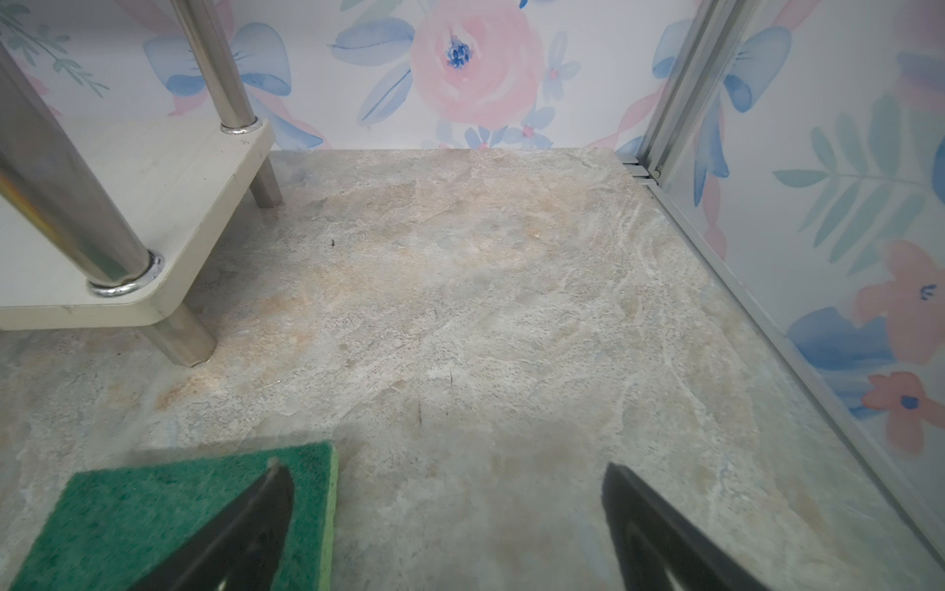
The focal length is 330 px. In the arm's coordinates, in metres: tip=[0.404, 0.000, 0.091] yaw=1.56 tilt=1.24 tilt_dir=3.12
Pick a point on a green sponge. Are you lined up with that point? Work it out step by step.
Green sponge: at (128, 506)
Going straight down, the gripper lands at: (440, 543)
Error right in the image ≈ -0.136 m
Error up in the image ≈ 0.011 m
Image right, in the arm's axes = (cos(yaw), sin(yaw)) = (cos(1.56), sin(1.56)) = (0.011, 1.000)
Image up, in the arm's axes = (-sin(yaw), cos(yaw)) = (-1.000, 0.011)
Move = error right × image right + error up × image up = -0.136 × (0.011, 1.000) + 0.011 × (-1.000, 0.011) = (-0.012, -0.136) m
New position = tip + move = (0.404, 0.000) + (-0.012, -0.136) = (0.392, -0.136) m
Length of the move = √((-0.012)² + (-0.136)²) = 0.137 m
Lined up (within 0.02 m)? 0.137 ≥ 0.02, so no
